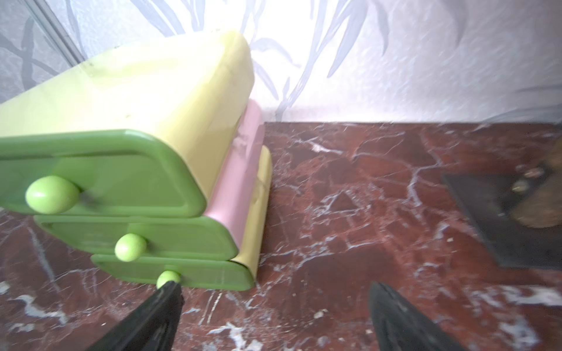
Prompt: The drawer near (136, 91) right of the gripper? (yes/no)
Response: No

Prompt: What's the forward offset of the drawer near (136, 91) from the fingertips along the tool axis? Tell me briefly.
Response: Approx. 0.107 m.

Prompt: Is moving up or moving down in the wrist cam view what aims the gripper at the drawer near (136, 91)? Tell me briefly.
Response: Needs to go up.

